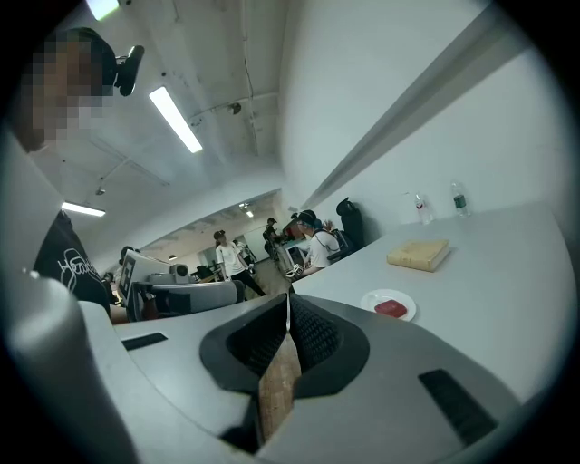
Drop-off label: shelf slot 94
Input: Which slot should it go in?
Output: Shelf slot 94
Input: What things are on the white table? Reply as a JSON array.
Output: ["white plate", "red item", "yellow book-like block", "two clear bottles"]
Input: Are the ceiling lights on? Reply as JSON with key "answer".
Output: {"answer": "yes"}
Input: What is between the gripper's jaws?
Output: A long brown object with a thin, pale tip is between the jaws.
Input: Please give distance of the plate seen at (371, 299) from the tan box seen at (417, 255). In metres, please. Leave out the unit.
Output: 0.24
